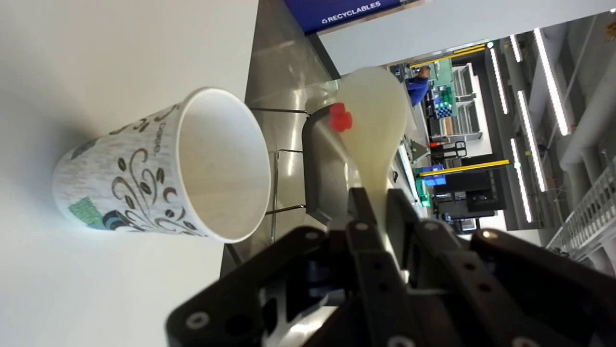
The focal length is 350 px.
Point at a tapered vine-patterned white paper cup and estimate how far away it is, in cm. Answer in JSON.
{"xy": [154, 170], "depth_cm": 17.4}
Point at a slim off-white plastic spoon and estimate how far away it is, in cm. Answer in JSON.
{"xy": [378, 108], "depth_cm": 18.2}
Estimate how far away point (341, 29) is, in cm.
264.4
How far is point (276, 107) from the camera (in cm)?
209.0
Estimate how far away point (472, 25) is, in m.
2.653
